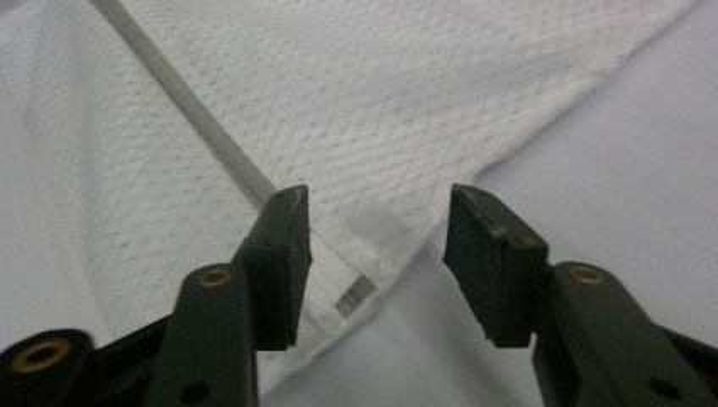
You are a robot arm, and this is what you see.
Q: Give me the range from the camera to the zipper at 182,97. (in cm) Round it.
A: Measured from the camera, the zipper at 182,97 is 18 centimeters away.
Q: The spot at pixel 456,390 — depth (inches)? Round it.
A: Looking through the camera, the spot at pixel 456,390 is about 4 inches away.
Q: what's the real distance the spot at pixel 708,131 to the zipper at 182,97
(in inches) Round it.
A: From the spot at pixel 708,131 to the zipper at 182,97 it is 9 inches.
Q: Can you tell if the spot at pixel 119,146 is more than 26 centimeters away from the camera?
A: No.
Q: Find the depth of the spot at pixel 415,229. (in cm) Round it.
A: Seen from the camera, the spot at pixel 415,229 lies at a depth of 11 centimeters.
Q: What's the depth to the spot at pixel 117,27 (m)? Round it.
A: The depth of the spot at pixel 117,27 is 0.21 meters.
